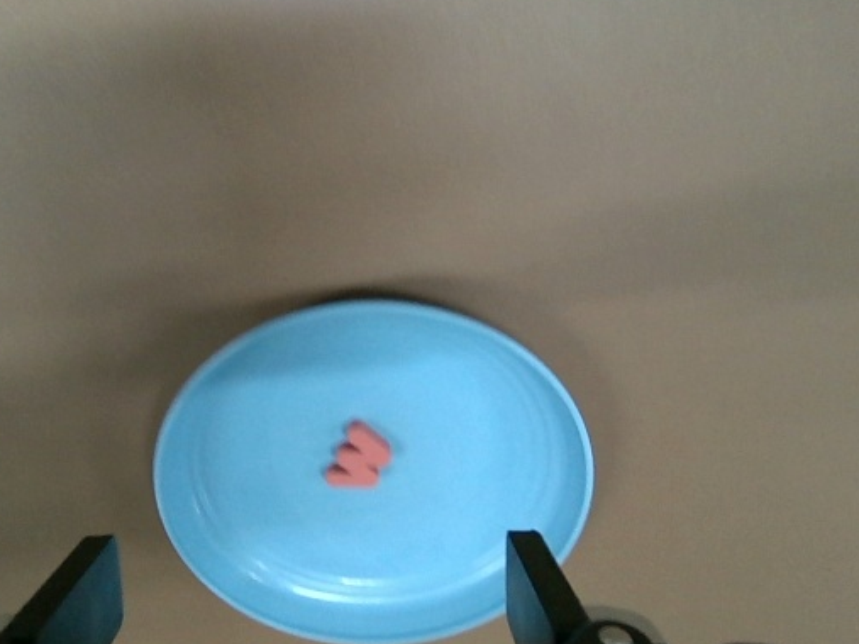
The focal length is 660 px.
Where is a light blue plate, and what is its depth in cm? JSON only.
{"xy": [393, 563], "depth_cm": 33.7}
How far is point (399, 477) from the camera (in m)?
0.31
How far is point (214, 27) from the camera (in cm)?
23.3
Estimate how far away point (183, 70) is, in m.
0.24
